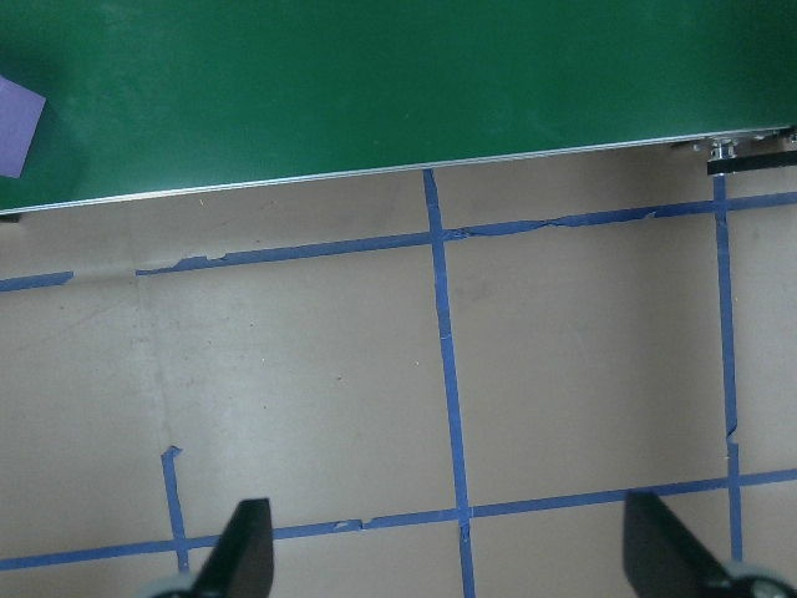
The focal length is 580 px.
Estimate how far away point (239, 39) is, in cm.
38.1
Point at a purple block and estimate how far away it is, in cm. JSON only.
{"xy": [20, 105], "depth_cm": 36.9}
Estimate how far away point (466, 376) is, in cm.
48.9
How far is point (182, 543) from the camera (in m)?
0.499
